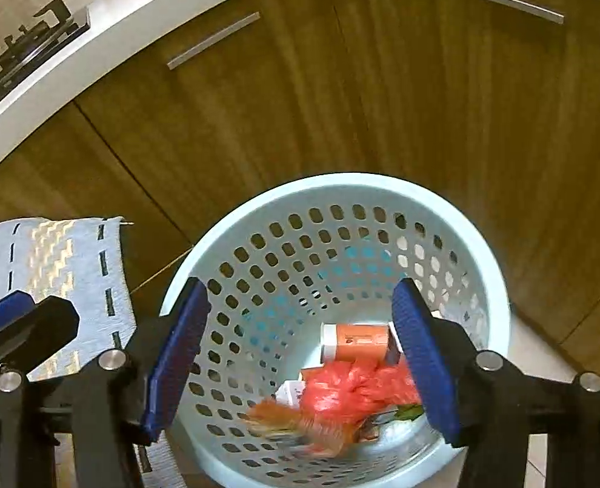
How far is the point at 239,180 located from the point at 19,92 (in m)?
0.38

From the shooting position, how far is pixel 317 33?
19.92 inches

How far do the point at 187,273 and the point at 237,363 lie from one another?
117mm

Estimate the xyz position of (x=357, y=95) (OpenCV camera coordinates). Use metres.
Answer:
(0.104, -0.266, 0.629)

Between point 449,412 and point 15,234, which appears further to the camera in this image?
point 15,234

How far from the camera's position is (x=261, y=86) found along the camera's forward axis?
52.2 centimetres

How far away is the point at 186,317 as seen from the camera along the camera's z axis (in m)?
0.10

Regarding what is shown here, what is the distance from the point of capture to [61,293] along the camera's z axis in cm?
26.5

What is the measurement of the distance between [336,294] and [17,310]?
35.5 cm

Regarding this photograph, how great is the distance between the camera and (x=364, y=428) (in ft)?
1.30

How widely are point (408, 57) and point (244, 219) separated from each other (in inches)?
15.81

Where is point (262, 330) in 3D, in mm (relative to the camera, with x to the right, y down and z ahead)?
(-42, 99, 417)

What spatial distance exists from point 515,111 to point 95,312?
51.4cm

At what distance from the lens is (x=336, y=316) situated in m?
0.47

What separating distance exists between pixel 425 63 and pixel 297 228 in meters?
0.35

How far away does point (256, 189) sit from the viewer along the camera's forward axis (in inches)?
25.46

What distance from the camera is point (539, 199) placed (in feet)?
1.53

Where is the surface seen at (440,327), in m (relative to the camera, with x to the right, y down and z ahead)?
(0.037, 0.023, 0.093)

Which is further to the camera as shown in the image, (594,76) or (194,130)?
(194,130)

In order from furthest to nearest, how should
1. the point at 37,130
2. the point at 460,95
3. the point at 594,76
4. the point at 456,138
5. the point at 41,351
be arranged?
the point at 456,138 > the point at 460,95 > the point at 37,130 > the point at 594,76 > the point at 41,351

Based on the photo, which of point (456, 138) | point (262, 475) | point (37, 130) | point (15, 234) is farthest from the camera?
point (456, 138)

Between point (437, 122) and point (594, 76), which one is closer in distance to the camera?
point (594, 76)

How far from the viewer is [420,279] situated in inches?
14.43
